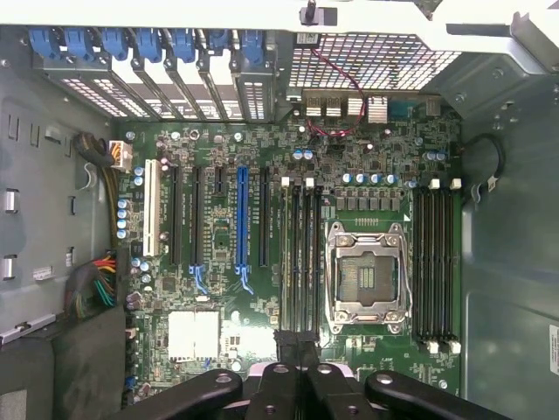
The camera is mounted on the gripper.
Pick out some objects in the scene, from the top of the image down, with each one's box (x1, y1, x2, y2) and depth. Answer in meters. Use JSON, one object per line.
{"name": "blue plastic clip", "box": [29, 27, 62, 60], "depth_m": 0.196}
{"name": "blue plastic clip", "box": [135, 28, 162, 63], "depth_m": 0.199}
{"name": "blue plastic clip", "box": [102, 28, 128, 61], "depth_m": 0.198}
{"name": "blue plastic clip", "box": [64, 28, 95, 62], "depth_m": 0.198}
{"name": "blue plastic clip", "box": [170, 29, 196, 63], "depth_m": 0.198}
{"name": "blue plastic clip", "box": [241, 30, 264, 65], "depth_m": 0.197}
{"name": "blue plastic clip", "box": [208, 30, 231, 55], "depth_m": 0.206}
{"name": "green motherboard", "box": [117, 104, 460, 398], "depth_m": 0.322}
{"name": "white PCI slot", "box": [143, 159, 161, 256], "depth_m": 0.308}
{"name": "blue PCIe slot", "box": [235, 166, 254, 294], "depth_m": 0.311}
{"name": "black PCIe slot", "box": [169, 166, 183, 265], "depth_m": 0.314}
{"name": "black PCIe slot", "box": [190, 166, 204, 266], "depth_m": 0.317}
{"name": "black PCIe slot", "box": [214, 166, 226, 196], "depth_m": 0.313}
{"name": "black PCIe slot", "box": [259, 168, 271, 267], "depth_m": 0.321}
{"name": "black memory slot", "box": [311, 186, 322, 335], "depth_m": 0.322}
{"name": "black memory slot", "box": [290, 186, 300, 331], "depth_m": 0.322}
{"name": "black memory slot", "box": [412, 189, 423, 340], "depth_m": 0.325}
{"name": "black memory slot", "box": [300, 190, 312, 331], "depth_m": 0.321}
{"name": "blue plastic clip", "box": [189, 265, 208, 295], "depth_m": 0.306}

